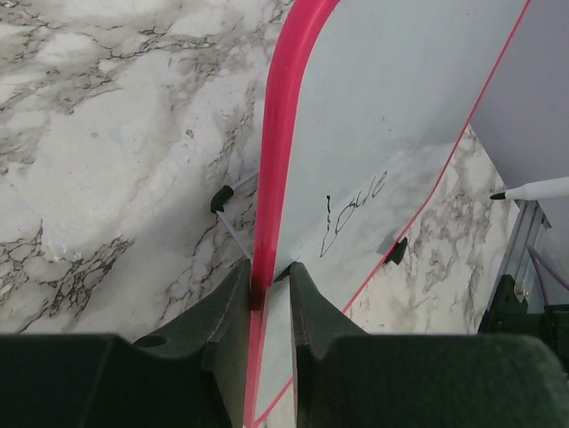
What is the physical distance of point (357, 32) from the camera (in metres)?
0.10

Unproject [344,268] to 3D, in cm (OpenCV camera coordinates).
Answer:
(3.7, 3.3, 23.1)

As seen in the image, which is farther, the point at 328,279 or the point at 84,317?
the point at 84,317

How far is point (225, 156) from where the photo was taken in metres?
0.33

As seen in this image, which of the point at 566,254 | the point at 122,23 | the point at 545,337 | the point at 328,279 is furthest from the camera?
the point at 566,254

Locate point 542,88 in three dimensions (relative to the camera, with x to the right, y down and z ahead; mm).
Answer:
(403, -196, 583)

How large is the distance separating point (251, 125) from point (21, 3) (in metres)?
0.19

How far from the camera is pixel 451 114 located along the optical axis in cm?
26.1

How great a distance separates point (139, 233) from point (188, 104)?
0.396 feet

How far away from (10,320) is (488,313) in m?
0.56

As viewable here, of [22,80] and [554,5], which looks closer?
[22,80]

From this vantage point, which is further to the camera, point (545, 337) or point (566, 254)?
point (566, 254)

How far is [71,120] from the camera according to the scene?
0.873ft

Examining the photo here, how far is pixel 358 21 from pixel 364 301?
0.33m

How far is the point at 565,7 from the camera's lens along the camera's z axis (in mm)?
513

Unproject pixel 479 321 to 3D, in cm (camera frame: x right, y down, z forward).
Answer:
(27.0, 14.8, 51.1)

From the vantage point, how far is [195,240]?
0.980ft

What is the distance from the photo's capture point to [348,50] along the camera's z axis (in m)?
0.10

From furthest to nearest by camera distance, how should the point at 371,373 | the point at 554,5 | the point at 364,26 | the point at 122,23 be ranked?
1. the point at 554,5
2. the point at 122,23
3. the point at 364,26
4. the point at 371,373

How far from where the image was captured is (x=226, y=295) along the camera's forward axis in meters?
0.11

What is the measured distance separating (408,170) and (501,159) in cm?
54.8

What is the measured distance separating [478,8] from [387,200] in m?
0.11

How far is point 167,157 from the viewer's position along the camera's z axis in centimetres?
30.1
